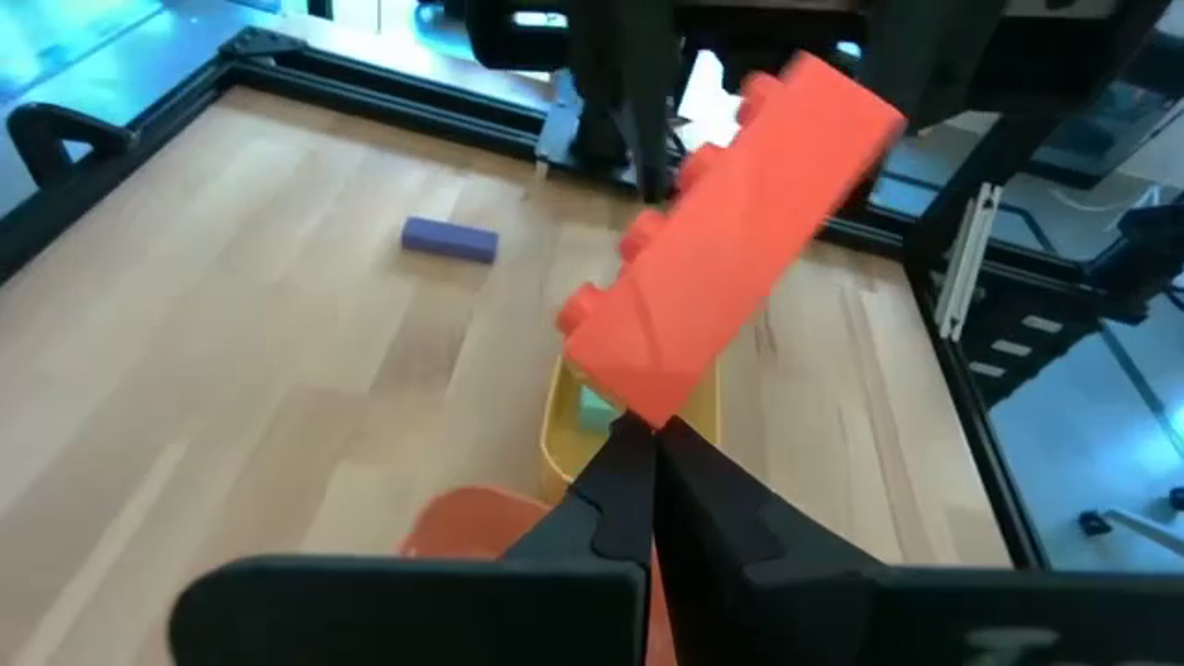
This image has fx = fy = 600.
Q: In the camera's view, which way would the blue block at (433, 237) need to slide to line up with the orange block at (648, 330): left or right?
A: right
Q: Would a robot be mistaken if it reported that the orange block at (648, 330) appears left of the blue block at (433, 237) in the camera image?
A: yes
